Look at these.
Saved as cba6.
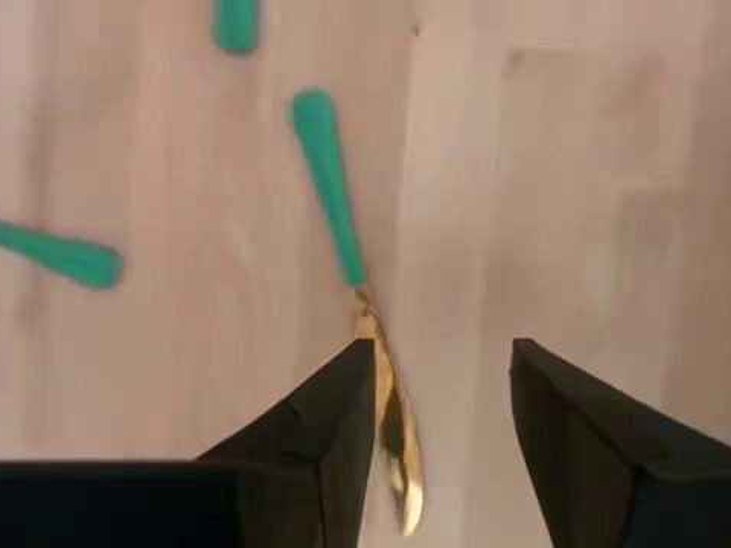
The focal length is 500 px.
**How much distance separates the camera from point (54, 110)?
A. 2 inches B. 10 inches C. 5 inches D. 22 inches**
B

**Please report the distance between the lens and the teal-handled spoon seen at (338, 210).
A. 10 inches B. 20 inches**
A

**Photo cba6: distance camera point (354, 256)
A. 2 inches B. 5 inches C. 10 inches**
C

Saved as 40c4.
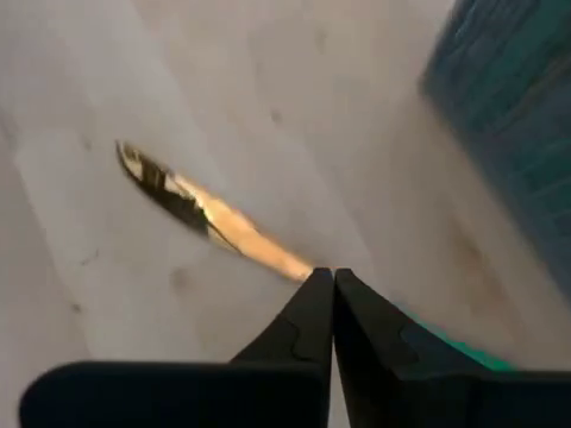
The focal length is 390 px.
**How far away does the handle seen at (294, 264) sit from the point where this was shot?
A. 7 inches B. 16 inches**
A

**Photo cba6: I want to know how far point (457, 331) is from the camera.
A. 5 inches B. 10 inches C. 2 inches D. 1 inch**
B

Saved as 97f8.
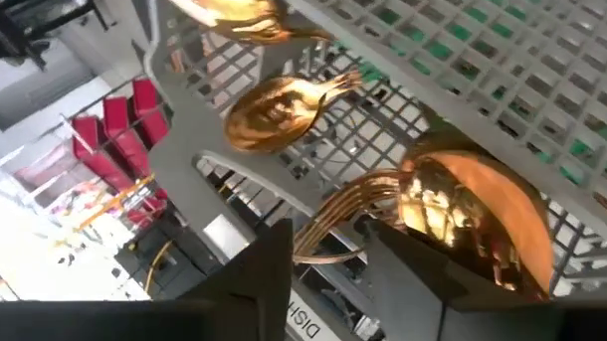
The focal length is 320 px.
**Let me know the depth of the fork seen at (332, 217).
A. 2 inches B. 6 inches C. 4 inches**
B

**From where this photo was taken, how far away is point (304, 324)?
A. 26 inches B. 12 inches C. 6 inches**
C

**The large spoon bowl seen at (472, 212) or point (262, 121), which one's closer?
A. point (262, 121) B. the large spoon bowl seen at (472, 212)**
B

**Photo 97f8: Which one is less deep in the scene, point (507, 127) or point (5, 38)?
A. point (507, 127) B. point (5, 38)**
A

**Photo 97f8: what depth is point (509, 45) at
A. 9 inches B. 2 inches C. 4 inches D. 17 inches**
C

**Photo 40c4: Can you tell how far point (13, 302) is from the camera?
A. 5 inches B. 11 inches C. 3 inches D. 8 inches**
D

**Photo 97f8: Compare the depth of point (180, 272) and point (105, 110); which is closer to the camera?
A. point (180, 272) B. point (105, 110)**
A

